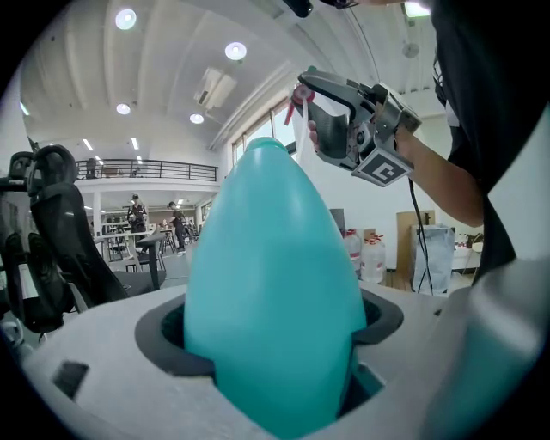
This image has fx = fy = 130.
camera to the spot at pixel (281, 105) distance pls
[A] 7.58 m
[B] 1.59 m
[C] 3.48 m
[D] 0.73 m
C
Guess how far the spot at pixel (274, 102) is from the lens.
[A] 17.34 m
[B] 3.45 m
[C] 5.91 m
[D] 10.12 m
B
Guess how far the spot at pixel (341, 206) is from the lens.
[A] 2.33 m
[B] 4.90 m
[C] 7.10 m
[D] 3.37 m
A
For this image, determine the depth of the spot at pixel (274, 101).
[A] 3.41 m
[B] 6.70 m
[C] 1.74 m
A
Q: distance between the spot at pixel (160, 162) and the spot at pixel (314, 162)?
[A] 5.81 m
[B] 3.52 m
A
What distance is the spot at pixel (160, 162) from the camera at?
[A] 3.97 m
[B] 2.69 m
[C] 1.82 m
A
How far back from the lens is the spot at pixel (178, 167)?
[A] 17.26 m
[B] 8.88 m
[C] 33.54 m
[D] 4.57 m
D
Compute the depth of the spot at pixel (314, 162) in camera coordinates.
[A] 5.59 m
[B] 2.60 m
B
